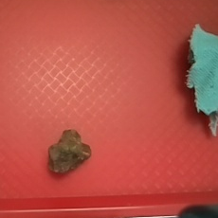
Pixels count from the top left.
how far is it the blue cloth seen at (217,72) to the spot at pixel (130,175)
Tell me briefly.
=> ~11.5cm
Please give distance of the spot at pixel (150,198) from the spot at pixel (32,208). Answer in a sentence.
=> It comes to 10.5cm.
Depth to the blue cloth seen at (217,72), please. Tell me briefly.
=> About 27.8cm from the camera.
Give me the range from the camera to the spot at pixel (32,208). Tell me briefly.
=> About 25.7cm from the camera.
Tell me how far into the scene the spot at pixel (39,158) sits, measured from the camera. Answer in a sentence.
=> It's 27.5cm away.
